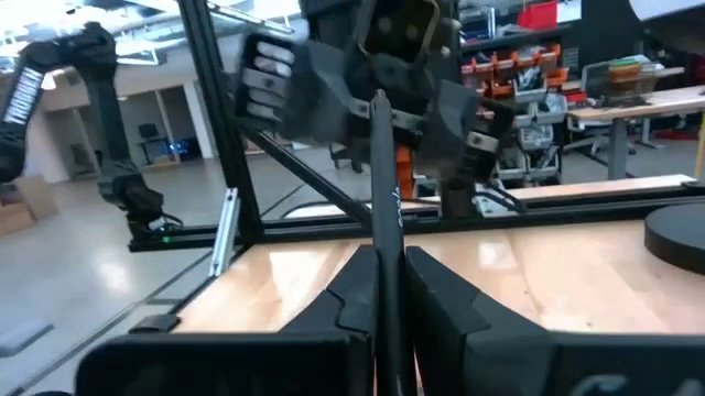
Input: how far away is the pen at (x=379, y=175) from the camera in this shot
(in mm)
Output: I'd estimate 122 mm.
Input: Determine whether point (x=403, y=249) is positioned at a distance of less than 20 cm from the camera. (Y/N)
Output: Y
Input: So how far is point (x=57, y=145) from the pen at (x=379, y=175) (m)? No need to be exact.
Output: 6.11 m
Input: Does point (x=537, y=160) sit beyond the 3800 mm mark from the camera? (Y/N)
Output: N
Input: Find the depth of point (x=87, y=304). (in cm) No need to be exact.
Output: The depth is 236 cm.
